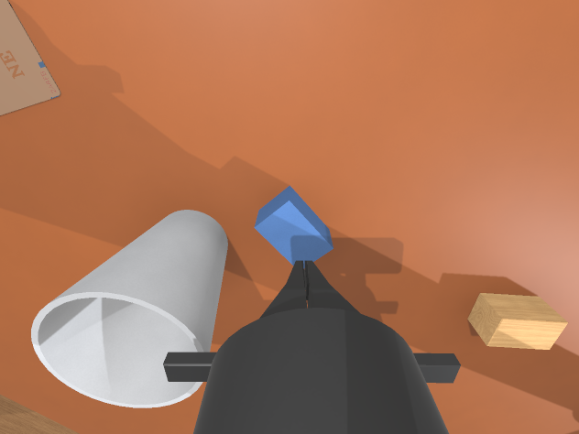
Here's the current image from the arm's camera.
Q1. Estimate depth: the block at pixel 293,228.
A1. About 194 mm.

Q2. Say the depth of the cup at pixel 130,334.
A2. The cup at pixel 130,334 sits about 181 mm away.

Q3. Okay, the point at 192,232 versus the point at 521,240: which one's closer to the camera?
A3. The point at 192,232 is closer.

